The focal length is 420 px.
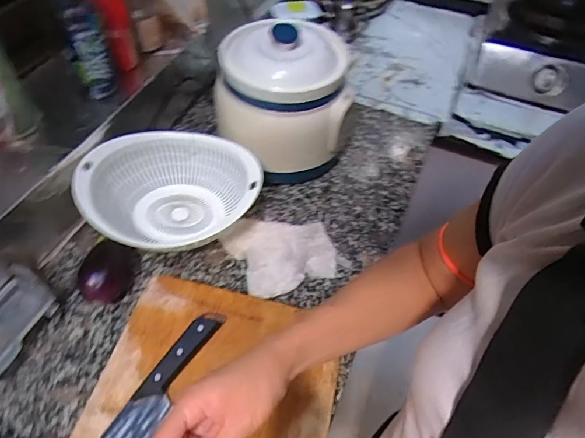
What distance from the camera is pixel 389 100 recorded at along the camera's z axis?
0.95 m

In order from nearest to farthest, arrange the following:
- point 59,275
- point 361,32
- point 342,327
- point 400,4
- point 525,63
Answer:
point 342,327 < point 59,275 < point 525,63 < point 361,32 < point 400,4

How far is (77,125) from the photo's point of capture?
669mm

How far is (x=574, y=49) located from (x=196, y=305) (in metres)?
0.94

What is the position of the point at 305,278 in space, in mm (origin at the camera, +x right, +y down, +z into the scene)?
(21, 92, 650)

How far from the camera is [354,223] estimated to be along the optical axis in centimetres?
72.8

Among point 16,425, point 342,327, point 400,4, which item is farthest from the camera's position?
point 400,4

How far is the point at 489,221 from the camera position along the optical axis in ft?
1.03

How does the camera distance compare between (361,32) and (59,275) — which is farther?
(361,32)

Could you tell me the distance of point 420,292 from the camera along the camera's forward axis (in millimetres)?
412

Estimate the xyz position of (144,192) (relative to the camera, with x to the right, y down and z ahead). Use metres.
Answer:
(-0.258, -0.047, 0.724)

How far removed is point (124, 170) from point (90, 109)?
112 mm

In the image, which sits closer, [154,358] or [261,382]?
[261,382]

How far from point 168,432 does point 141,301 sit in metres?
0.33

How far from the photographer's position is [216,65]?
91.7cm

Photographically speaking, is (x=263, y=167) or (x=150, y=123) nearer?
(x=263, y=167)

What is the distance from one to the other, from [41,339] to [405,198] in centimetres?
62.4

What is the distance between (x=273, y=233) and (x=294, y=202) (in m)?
0.10

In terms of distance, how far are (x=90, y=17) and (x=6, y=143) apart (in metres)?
0.23

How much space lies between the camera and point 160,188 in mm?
733

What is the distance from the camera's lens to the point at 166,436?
287mm

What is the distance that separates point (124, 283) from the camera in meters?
0.62

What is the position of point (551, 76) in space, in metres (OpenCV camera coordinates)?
(0.523, -0.289, 0.867)
